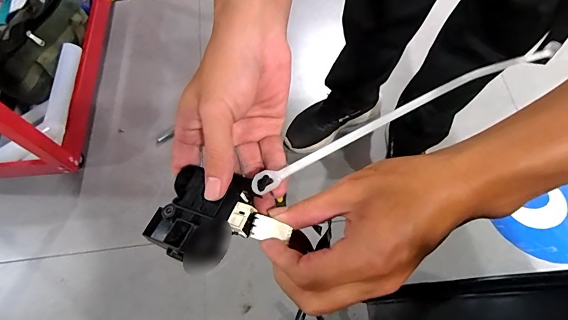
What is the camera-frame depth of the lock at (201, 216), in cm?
22.8
